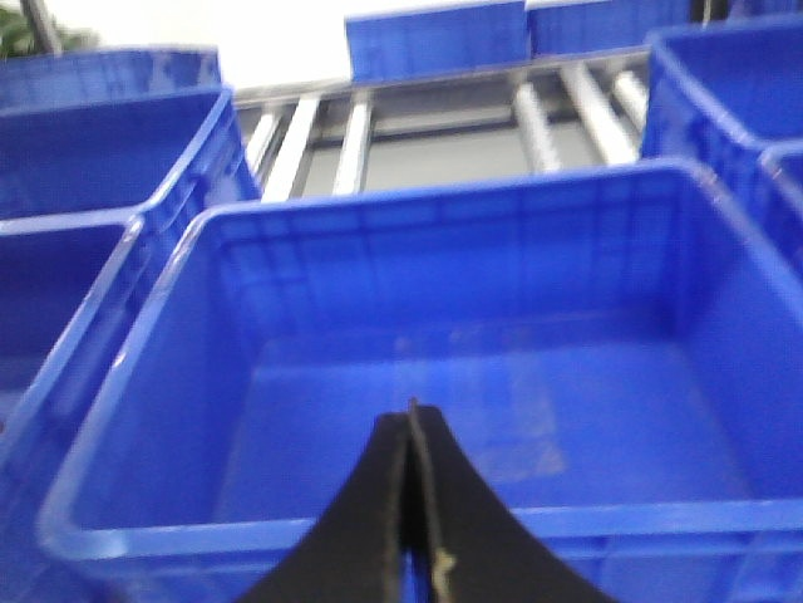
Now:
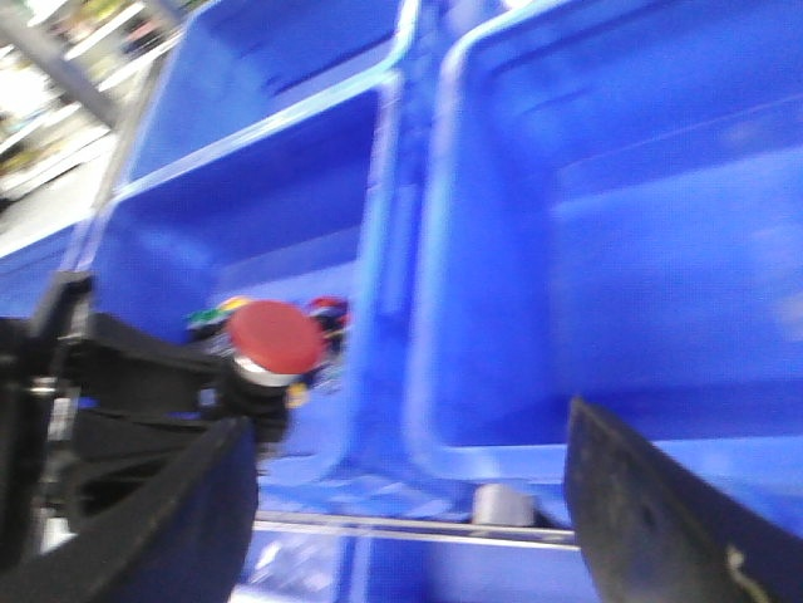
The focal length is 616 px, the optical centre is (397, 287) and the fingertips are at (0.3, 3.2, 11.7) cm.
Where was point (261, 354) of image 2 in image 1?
out of view
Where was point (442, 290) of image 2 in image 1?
[122, 394]
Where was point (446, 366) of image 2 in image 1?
[102, 462]
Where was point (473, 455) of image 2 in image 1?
[105, 537]
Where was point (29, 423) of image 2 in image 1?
out of view
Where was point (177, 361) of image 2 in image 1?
out of view
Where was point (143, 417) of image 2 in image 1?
out of view
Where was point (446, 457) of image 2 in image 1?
[76, 539]
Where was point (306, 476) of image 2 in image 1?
out of view
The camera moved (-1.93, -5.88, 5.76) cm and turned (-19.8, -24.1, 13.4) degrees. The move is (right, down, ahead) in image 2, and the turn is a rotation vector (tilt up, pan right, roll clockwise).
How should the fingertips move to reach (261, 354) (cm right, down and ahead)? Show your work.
Match in image 1: out of view, so can't triangulate
Estimated depth: about 22.8 cm
Right of the camera = (x - centre x) * depth / focal length = (261 - 397) * 22.8 / 616 = -5.0 cm
Down from the camera = (y - centre y) * depth / focal length = (354 - 287) * 22.8 / 616 = 2.5 cm
Offset = (right, down, depth) - fingertips = (-5.0, 2.5, 22.8) - (0.3, 3.2, 11.7) = (-5.3, -0.7, 11.1) cm
Is that point where the fingertips would close? no
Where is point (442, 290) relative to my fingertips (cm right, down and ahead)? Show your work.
Match in image 1: (122, 394)
Lens distortion: small
With the camera's turn undone = (122, 394) rotated by (19.8, 24.1, -13.4) degrees = (403, 204)
Shift in y = 204 - 290 = -86 px
Pixels from centre = 204 - 287 = -83 px
Depth = (focal length * move down - pixels from centre * move ahead) / shift = (616 * (-5.88) - (-83) * 5.76) / (-86) = (-3622.08 - (-478.08)) / (-86) = -3144 / (-86) = 36.6 cm
Right of the camera = (x - centre x) * depth / focal length = (442 - 397) * 36.6 / 616 = 2.7 cm
Down from the camera = (y - centre y) * depth / focal length = (290 - 287) * 36.6 / 616 = 0.2 cm
Offset = (right, down, depth) - fingertips = (2.7, 0.2, 36.6) - (0.3, 3.2, 11.7) = (2.4, -3.0, 24.9) cm
Is that point where the fingertips would close? no
